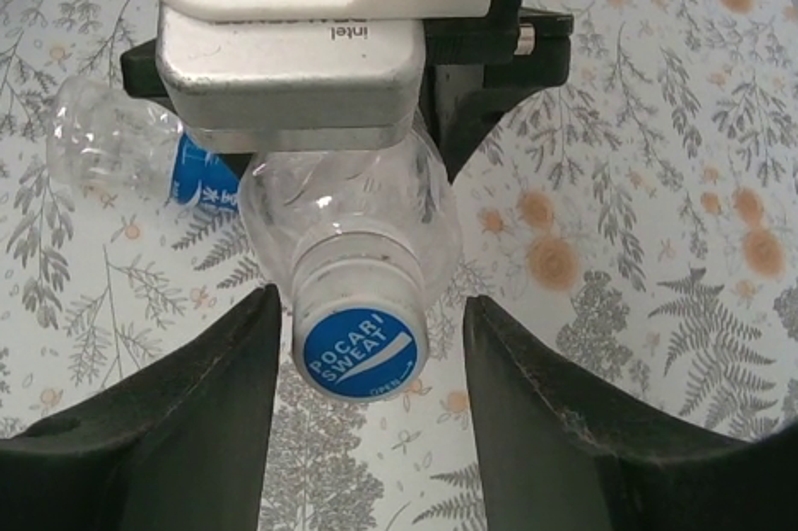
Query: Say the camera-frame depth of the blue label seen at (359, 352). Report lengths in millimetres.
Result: ~144 mm
